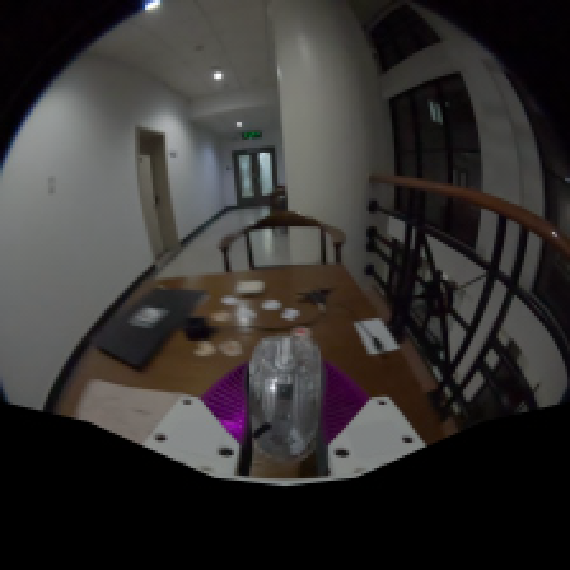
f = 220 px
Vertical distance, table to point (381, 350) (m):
0.00
